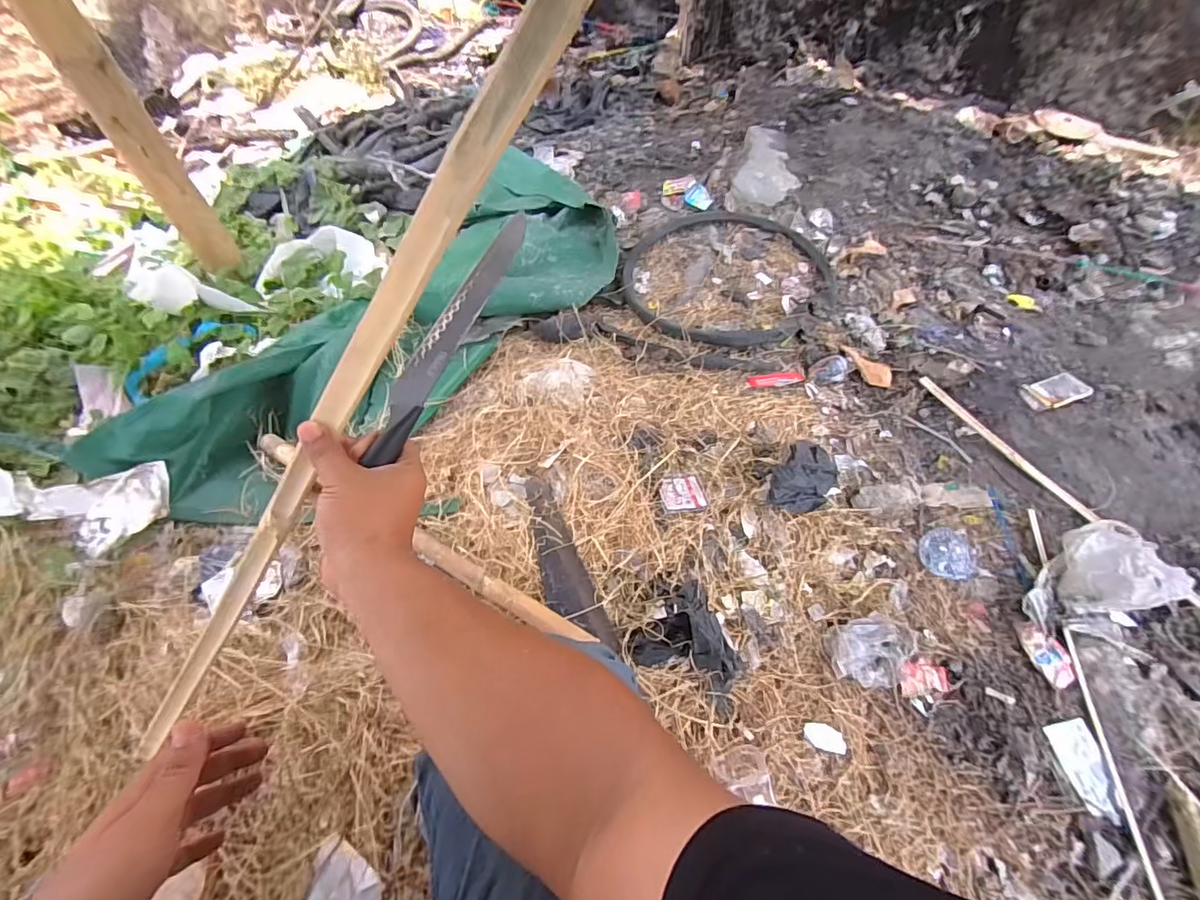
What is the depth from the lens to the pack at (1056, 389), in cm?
107.5
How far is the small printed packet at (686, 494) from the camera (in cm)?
90.8
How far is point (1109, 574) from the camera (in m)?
0.783
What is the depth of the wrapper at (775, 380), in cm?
112.0
